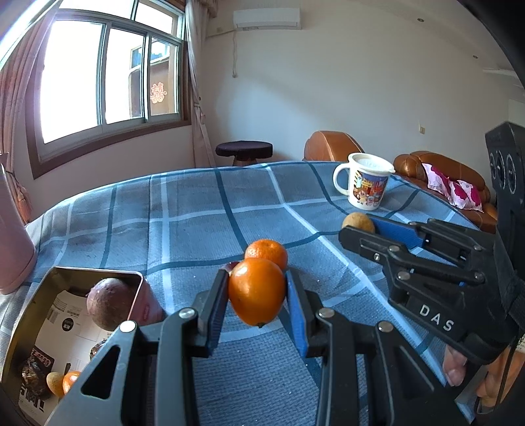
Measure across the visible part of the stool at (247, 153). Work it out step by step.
Physical size ≈ 56.7 cm
Edge pixels: (216, 153), (272, 153)
Size in pixels = 272 − 216 = 56 px
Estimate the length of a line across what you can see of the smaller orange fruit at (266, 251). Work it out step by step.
Physical size ≈ 4.4 cm
Edge pixels: (248, 246), (287, 258)
Size in pixels = √((287 − 248)² + (258 − 246)²) = 41 px
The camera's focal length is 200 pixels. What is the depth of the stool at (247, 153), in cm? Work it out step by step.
Depth = focal length × physical size ÷ size in pixels = 200 × 56.7 ÷ 56 = 202.5 cm
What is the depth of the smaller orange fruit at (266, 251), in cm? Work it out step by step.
Depth = focal length × physical size ÷ size in pixels = 200 × 4.4 ÷ 41 = 21.5 cm
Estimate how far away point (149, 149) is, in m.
1.434
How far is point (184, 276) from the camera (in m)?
0.205
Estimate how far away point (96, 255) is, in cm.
22.6
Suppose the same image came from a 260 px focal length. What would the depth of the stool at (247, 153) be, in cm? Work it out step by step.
Depth = focal length × physical size ÷ size in pixels = 260 × 56.7 ÷ 56 = 263.2 cm
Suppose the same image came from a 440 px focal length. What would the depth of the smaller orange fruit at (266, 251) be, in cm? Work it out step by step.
Depth = focal length × physical size ÷ size in pixels = 440 × 4.4 ÷ 41 = 47.2 cm
